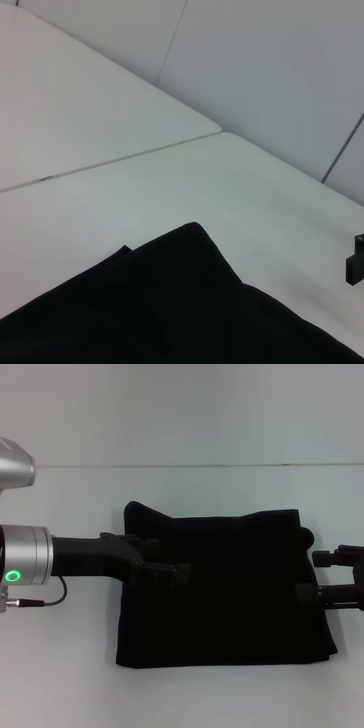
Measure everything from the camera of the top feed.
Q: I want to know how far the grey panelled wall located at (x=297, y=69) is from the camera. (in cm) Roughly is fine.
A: 79 cm
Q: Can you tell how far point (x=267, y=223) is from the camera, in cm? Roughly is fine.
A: 59 cm
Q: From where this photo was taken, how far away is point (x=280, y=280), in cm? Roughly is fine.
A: 48 cm
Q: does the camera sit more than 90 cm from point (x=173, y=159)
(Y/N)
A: N
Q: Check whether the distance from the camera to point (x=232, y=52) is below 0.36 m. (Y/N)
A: N
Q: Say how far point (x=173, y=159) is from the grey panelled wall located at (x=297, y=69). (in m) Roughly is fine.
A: 0.30 m
